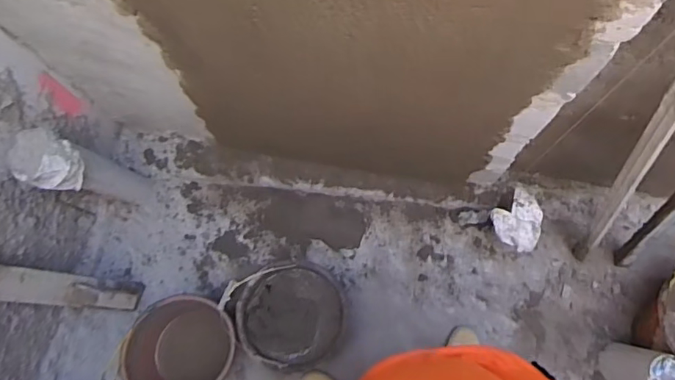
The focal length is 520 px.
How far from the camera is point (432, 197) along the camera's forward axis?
5.069ft

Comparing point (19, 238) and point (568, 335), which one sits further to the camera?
point (568, 335)

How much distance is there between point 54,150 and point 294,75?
0.502 m

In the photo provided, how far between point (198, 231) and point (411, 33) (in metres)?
0.992

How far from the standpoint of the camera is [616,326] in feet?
4.856

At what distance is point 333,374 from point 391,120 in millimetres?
708

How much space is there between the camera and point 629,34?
706 millimetres

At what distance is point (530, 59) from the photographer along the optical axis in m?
0.801

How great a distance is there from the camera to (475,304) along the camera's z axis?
150.0 centimetres

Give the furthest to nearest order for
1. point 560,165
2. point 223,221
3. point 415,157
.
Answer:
point 223,221 > point 415,157 > point 560,165

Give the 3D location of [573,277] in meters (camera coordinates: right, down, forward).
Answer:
(0.700, 0.258, 1.510)

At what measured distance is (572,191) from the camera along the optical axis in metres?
1.551

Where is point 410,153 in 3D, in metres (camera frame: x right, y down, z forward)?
(0.204, -0.102, 1.413)

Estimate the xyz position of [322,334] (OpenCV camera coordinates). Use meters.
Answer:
(-0.034, 0.355, 1.299)

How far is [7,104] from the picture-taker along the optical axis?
107.3 cm

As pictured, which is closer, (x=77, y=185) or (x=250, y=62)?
(x=250, y=62)

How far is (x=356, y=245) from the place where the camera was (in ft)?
5.094

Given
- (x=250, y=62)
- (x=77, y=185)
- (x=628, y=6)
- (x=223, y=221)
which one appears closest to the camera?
(x=628, y=6)

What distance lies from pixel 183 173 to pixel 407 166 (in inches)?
26.21

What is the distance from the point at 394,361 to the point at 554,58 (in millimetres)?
514

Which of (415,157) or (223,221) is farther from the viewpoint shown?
(223,221)

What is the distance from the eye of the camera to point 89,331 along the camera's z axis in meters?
1.493

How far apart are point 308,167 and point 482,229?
1.813 ft
